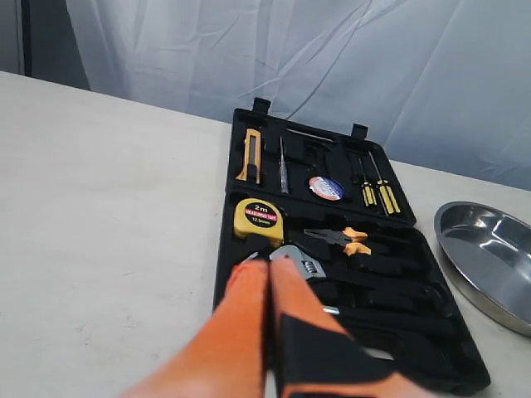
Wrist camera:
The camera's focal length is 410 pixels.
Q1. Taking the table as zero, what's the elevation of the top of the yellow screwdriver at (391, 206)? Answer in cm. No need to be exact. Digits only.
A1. 3

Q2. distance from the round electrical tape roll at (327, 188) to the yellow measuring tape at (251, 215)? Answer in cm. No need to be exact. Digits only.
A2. 14

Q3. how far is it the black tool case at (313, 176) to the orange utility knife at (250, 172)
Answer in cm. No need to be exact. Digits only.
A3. 9

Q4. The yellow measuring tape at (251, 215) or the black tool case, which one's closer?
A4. yellow measuring tape

